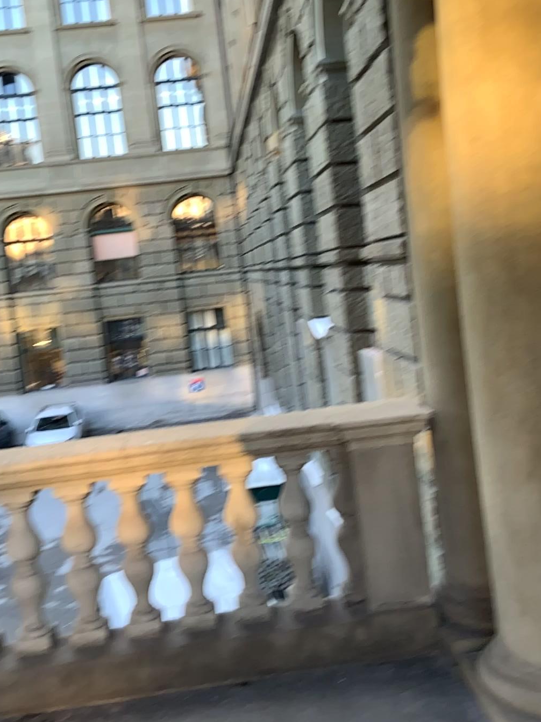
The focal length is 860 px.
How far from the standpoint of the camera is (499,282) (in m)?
2.77

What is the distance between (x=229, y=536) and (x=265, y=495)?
22 cm

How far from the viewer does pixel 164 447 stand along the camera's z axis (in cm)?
348

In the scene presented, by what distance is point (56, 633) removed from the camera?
11.8ft

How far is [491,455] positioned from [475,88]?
121 cm

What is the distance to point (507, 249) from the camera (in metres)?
2.75

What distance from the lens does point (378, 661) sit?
3.52m

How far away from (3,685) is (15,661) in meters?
0.10

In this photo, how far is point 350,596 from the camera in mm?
3611

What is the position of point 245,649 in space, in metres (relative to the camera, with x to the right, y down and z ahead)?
(-0.10, 1.16, 3.57)

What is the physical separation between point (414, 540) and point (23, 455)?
1.64m

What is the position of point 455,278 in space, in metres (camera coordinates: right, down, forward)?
(0.67, -0.30, 3.11)

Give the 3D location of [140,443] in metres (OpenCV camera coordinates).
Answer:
(-0.53, 0.33, 3.51)

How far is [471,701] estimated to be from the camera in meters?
3.14

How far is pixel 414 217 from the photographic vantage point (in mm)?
3502

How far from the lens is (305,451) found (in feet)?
11.6

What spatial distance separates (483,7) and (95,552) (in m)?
2.53
